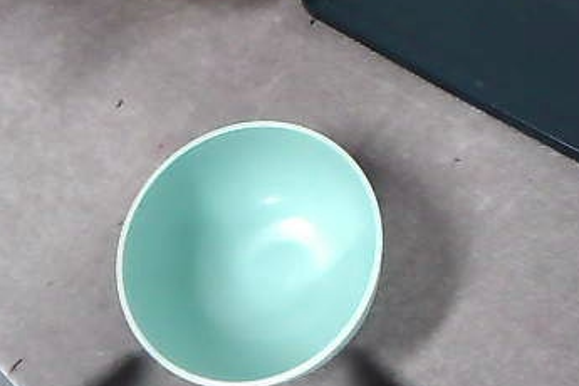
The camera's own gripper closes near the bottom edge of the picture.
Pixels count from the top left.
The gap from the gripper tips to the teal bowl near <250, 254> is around 258 millimeters.
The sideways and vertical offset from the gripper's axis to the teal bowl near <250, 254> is 4 millimeters to the right and 94 millimeters down.
